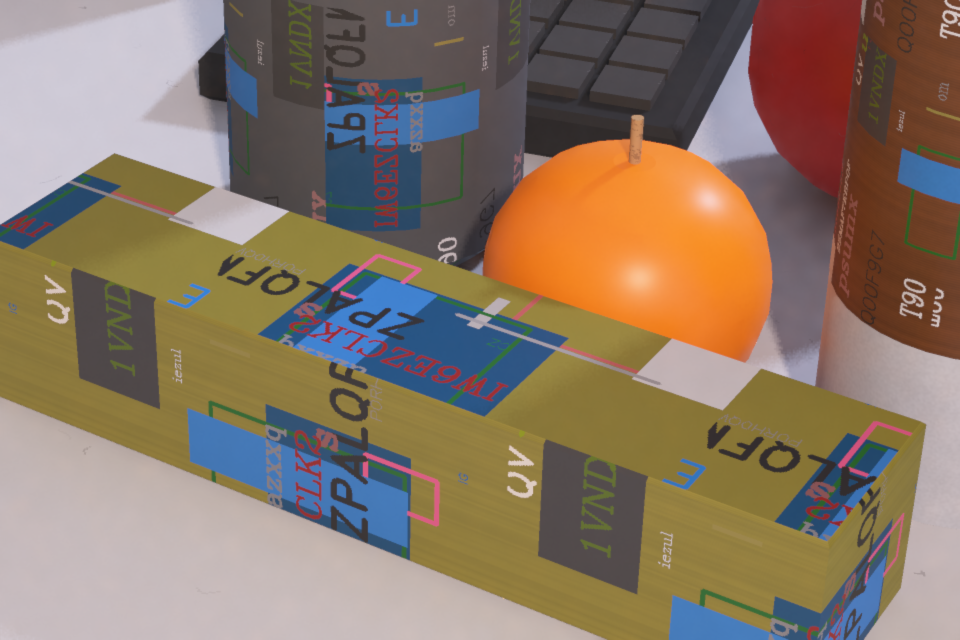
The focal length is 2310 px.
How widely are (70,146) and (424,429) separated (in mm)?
198

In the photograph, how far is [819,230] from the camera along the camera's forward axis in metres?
0.57

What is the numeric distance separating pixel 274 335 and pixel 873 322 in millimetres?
117

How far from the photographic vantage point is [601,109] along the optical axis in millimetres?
589

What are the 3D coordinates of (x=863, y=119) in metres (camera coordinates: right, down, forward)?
(0.073, -0.038, 0.442)

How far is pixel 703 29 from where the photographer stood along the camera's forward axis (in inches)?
24.83

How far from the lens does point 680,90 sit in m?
0.60

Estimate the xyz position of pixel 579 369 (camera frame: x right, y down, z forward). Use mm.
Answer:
(19, 9, 439)

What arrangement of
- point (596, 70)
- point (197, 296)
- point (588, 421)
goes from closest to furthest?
point (588, 421), point (197, 296), point (596, 70)

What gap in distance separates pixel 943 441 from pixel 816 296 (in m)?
0.09

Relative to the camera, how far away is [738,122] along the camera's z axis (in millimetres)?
615

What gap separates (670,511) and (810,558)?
1.06 inches

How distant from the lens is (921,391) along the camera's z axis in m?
0.45

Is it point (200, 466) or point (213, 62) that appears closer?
point (200, 466)

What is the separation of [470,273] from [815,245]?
0.411 ft

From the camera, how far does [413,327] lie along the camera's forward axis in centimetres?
45.0

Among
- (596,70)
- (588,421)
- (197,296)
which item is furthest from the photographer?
(596,70)

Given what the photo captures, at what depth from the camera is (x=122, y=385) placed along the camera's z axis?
0.47 metres

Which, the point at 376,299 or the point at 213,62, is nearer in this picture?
the point at 376,299

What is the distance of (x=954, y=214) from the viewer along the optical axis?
0.43 metres

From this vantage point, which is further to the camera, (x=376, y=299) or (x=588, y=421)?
(x=376, y=299)

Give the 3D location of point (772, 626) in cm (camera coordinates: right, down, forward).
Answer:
(5.2, 5.4, 41.0)

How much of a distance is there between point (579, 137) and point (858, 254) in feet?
0.48
